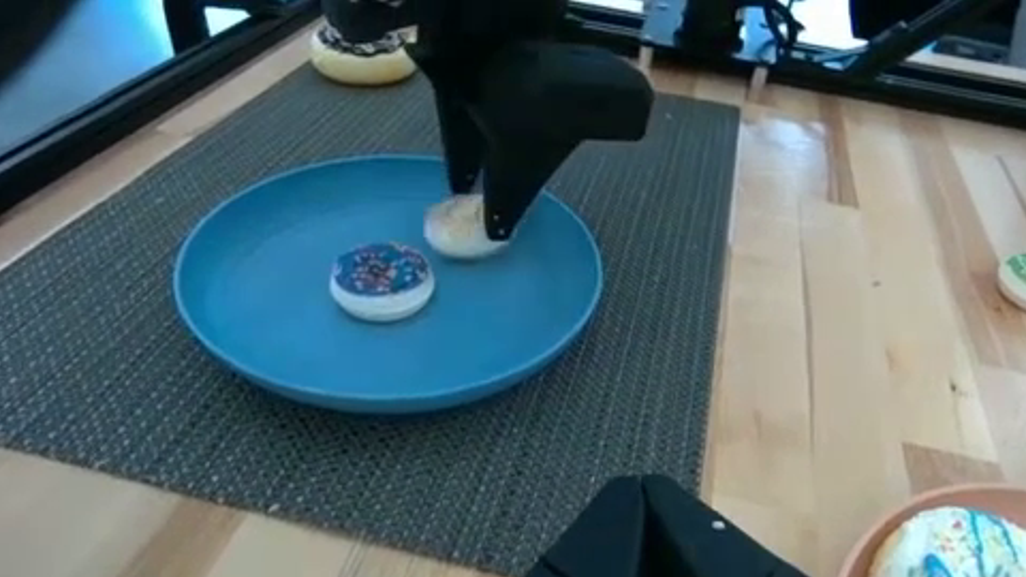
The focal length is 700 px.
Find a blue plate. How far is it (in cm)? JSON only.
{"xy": [503, 317], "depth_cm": 36.8}
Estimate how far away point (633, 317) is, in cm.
39.3
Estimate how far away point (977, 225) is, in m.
0.527
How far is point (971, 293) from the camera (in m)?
0.452
